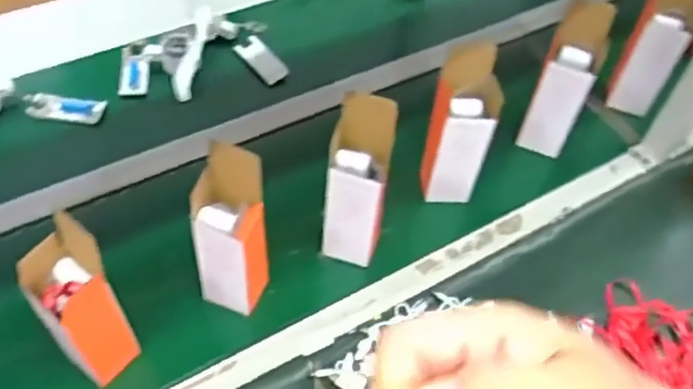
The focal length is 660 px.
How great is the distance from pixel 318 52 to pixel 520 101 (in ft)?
1.314

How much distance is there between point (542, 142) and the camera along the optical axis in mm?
974

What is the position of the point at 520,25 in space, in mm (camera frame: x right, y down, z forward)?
(324, -314, 1210)

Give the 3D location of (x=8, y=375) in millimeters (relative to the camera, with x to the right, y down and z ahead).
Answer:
(-385, 206, 761)

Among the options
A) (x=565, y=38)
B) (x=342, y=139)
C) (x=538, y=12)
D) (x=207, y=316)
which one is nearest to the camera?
(x=342, y=139)

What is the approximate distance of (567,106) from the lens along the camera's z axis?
922mm

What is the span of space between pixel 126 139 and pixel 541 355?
90.0 centimetres

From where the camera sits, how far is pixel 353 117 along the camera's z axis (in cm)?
74.0

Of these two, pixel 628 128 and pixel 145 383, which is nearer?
pixel 145 383

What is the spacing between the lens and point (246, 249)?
2.310 feet

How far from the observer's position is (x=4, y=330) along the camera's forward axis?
774 millimetres

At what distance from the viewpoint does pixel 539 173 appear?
42.82 inches

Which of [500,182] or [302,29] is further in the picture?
[302,29]

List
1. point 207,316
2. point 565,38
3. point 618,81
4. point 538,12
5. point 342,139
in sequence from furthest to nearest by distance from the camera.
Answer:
point 538,12 > point 618,81 > point 565,38 > point 207,316 > point 342,139

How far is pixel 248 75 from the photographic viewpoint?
1.123 meters

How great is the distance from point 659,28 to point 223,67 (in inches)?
27.25

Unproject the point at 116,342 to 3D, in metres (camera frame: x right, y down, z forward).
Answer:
(-0.243, 0.156, 0.702)

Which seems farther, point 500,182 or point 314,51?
point 314,51

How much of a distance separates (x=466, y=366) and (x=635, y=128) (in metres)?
0.960

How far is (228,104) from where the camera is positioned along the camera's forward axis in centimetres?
113.0

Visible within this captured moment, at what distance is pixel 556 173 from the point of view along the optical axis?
1.121 meters

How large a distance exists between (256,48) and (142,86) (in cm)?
19.1

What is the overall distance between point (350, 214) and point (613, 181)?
454 mm
